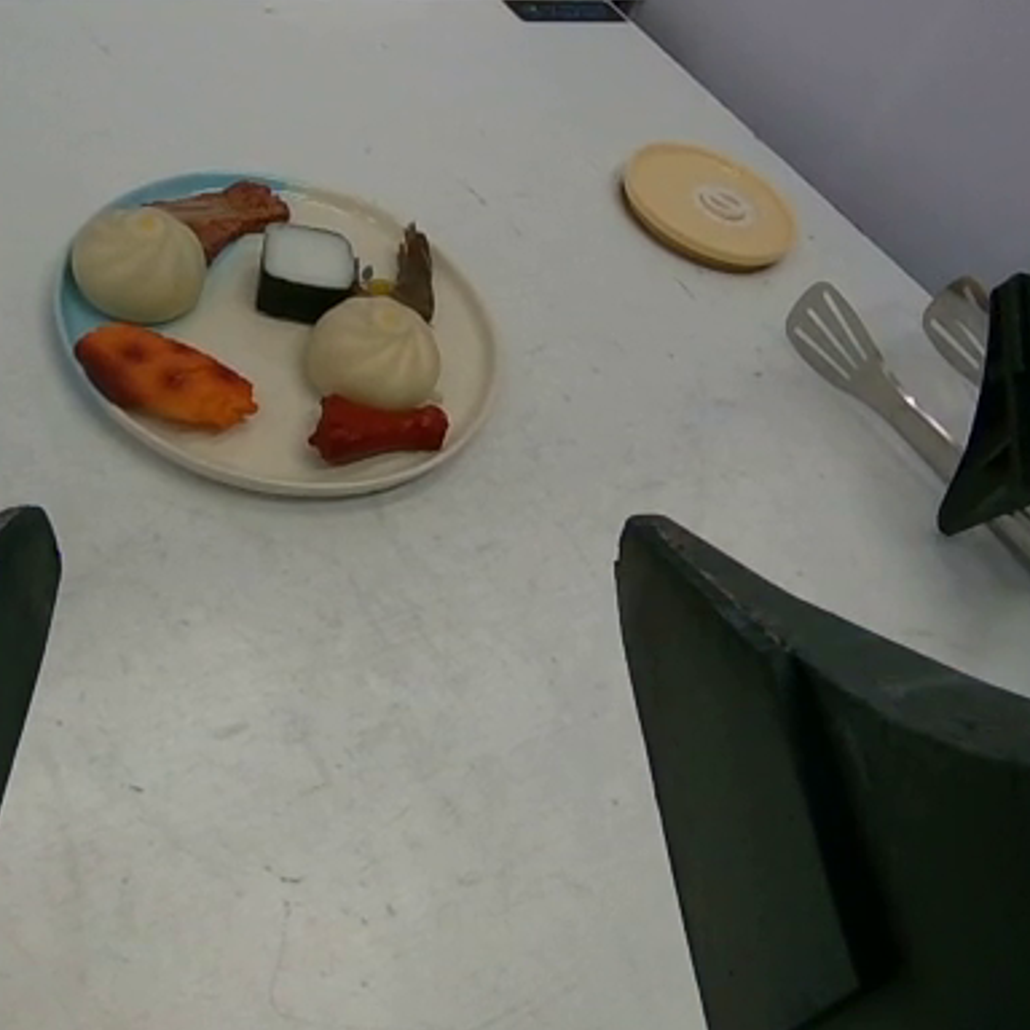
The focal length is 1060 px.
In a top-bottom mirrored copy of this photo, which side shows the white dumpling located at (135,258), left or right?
left

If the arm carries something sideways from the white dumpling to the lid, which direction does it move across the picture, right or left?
right

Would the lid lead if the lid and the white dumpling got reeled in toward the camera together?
no

